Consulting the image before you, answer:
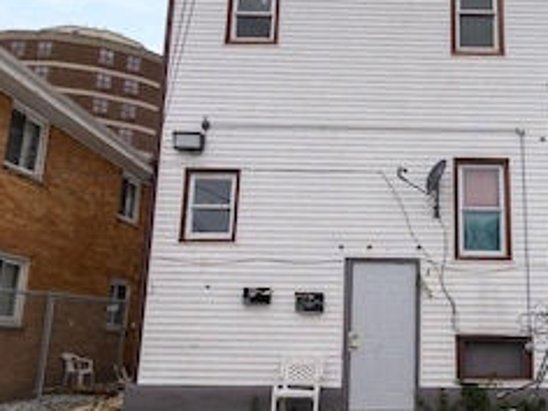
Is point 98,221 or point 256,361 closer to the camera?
point 256,361

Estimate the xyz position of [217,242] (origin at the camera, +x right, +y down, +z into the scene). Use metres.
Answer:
(-0.80, 0.56, 10.65)

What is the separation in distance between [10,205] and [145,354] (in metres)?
4.56

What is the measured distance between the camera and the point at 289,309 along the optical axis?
33.7 feet

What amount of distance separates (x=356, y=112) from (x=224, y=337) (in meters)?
4.19

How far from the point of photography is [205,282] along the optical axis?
10.5 metres

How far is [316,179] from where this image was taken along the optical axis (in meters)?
10.6

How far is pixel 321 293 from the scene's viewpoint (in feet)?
33.4

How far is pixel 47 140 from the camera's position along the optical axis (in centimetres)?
1450

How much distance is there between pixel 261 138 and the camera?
10.9m

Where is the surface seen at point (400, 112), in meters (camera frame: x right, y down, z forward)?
(2.19, -1.59, 10.58)

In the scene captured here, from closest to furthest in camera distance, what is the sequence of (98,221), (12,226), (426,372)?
1. (426,372)
2. (12,226)
3. (98,221)

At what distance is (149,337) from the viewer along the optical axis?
10511mm

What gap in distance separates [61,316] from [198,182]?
19.1 ft

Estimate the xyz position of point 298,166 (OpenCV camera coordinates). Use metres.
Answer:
(0.48, -0.67, 10.67)

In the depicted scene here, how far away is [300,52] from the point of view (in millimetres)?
11102

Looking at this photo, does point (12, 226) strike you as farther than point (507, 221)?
Yes

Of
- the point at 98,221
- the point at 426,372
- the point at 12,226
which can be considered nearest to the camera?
the point at 426,372

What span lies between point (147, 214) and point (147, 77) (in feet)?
158

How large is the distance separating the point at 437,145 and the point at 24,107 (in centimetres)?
831

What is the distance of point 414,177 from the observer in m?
10.3

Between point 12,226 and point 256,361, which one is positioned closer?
point 256,361

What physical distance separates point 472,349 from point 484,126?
3.66 m
